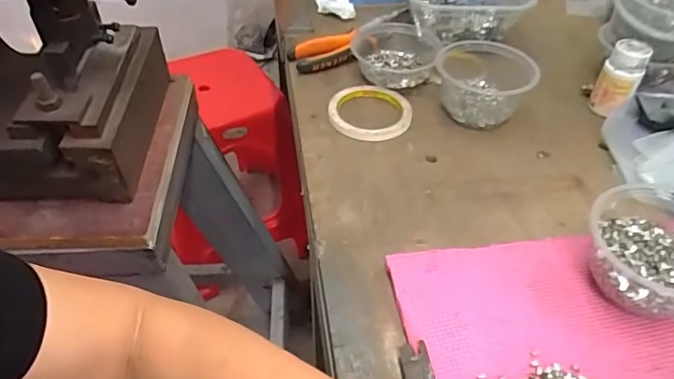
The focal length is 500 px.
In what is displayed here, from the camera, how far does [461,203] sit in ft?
1.630

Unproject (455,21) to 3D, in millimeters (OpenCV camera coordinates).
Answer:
(162, -227, 681)

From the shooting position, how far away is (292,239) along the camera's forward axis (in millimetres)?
1218

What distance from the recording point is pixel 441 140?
56.4 centimetres

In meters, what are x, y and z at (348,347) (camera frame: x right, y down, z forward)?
(0.010, 0.123, 0.387)

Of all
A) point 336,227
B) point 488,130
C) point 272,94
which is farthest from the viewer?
point 272,94

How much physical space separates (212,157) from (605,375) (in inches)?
24.24

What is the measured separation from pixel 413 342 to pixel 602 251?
0.170 m

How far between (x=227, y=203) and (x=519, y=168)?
511 millimetres

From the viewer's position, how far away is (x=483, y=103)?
0.593m

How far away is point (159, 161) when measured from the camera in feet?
1.935

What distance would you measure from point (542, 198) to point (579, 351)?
0.173 meters

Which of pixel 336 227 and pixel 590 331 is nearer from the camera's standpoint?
pixel 590 331

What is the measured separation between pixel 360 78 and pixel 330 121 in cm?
9.3

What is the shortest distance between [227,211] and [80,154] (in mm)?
390

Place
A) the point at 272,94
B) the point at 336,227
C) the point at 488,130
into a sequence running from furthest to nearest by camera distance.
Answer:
the point at 272,94, the point at 488,130, the point at 336,227

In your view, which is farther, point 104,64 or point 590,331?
point 104,64

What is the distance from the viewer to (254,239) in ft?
3.206

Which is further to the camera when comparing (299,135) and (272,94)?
(272,94)

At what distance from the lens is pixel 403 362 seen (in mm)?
367

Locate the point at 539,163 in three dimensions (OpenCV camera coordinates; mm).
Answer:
(223, -28, 543)

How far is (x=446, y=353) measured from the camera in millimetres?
372

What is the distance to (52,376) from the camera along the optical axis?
277 mm
